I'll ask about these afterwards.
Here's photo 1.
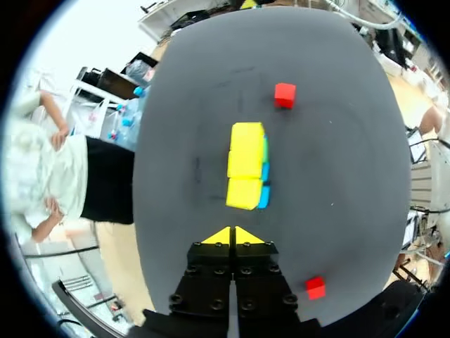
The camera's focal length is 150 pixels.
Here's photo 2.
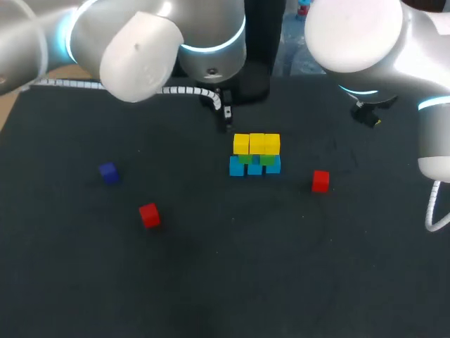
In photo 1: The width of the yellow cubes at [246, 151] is 35 millimeters.
